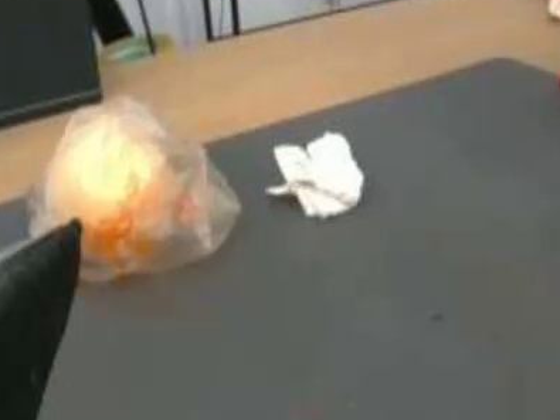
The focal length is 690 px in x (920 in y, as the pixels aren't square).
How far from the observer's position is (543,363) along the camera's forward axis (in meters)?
0.287

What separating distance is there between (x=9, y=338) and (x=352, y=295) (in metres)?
0.250

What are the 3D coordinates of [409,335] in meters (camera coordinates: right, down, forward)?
(0.058, 0.043, 0.310)

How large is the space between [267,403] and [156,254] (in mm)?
110

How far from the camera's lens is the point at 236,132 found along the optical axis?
0.539 m

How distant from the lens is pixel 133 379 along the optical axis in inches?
11.90

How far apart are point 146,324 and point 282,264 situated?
0.253 feet

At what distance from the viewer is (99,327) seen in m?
0.337

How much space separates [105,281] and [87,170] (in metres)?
0.045

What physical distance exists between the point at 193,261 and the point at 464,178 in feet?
0.578

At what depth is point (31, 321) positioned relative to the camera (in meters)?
0.108

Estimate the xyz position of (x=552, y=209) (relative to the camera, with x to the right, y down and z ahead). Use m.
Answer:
(0.155, 0.000, 0.392)

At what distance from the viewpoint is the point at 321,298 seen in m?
0.341

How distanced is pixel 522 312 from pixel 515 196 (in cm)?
10.5

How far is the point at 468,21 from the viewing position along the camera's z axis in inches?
29.28

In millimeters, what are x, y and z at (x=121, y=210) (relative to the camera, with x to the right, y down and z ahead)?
(-83, 0, 361)

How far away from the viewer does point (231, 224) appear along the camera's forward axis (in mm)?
393

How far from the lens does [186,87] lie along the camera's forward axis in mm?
654
